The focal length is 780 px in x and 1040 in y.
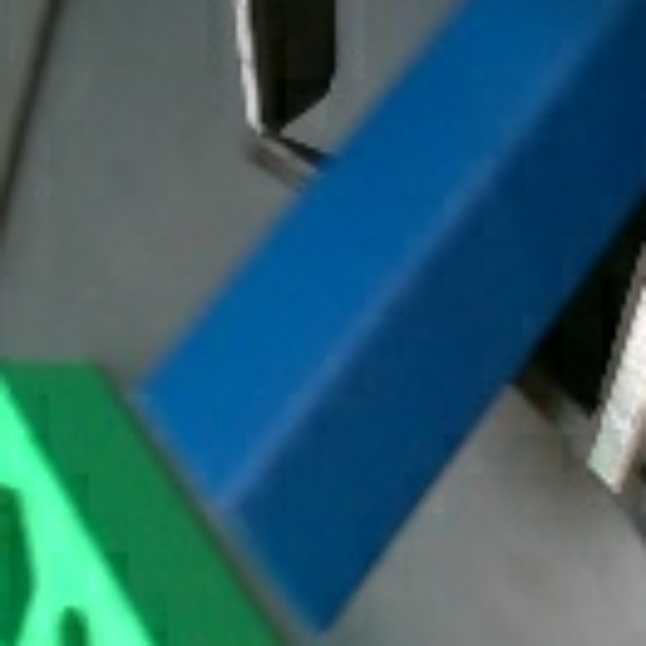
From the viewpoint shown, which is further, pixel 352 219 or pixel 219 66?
pixel 219 66

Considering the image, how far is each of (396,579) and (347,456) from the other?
0.135 metres

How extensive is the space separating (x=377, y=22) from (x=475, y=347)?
0.152m

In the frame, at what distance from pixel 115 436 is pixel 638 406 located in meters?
0.245

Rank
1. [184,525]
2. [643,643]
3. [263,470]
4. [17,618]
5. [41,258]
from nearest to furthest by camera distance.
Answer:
[263,470] → [643,643] → [184,525] → [17,618] → [41,258]

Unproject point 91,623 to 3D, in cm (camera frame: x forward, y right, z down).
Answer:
(27.0, -8.0, 7.9)

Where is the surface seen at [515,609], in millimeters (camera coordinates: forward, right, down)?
(224, 58, 64)

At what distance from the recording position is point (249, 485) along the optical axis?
120 millimetres

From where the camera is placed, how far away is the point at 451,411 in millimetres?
134

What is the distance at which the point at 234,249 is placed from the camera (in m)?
0.303

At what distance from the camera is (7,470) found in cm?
30.7

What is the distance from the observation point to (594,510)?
21.1cm

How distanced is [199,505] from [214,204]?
90 millimetres

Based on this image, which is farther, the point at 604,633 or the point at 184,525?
the point at 184,525

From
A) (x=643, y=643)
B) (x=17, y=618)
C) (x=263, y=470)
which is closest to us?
(x=263, y=470)

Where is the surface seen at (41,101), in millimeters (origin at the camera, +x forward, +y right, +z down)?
(387, -133, -79)

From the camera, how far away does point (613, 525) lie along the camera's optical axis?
0.679ft

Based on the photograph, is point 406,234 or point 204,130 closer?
point 406,234

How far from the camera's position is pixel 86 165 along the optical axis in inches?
14.35

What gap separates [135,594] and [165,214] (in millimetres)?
121

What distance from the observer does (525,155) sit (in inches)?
5.24

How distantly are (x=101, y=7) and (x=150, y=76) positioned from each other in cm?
4.4

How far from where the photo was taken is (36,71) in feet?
1.275
